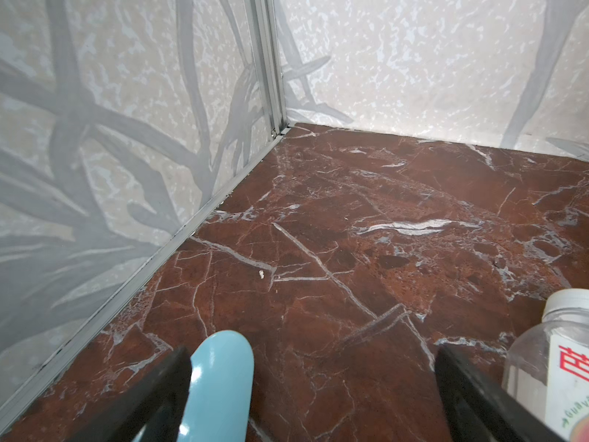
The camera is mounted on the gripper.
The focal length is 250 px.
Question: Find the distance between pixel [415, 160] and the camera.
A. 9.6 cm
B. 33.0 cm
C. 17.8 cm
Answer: B. 33.0 cm

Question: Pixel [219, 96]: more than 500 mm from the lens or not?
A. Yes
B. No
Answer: B. No

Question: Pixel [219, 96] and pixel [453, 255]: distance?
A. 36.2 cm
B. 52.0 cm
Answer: A. 36.2 cm

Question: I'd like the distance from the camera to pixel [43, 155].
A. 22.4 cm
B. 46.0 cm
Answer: A. 22.4 cm

